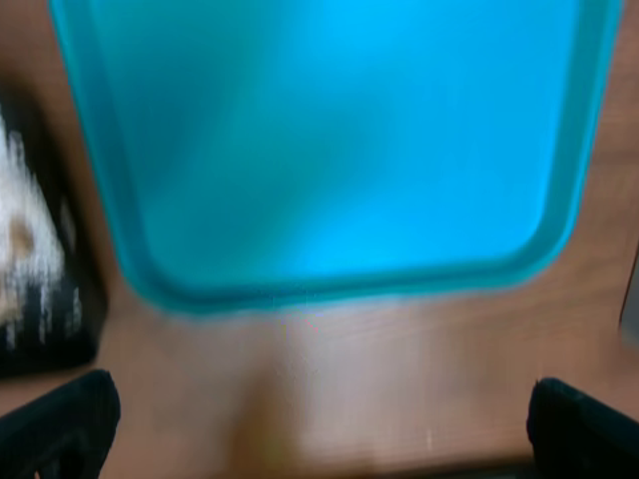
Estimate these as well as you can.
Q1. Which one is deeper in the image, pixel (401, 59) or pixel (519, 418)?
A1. pixel (519, 418)

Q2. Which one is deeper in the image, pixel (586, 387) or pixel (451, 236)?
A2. pixel (586, 387)

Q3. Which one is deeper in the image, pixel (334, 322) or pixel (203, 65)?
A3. pixel (334, 322)

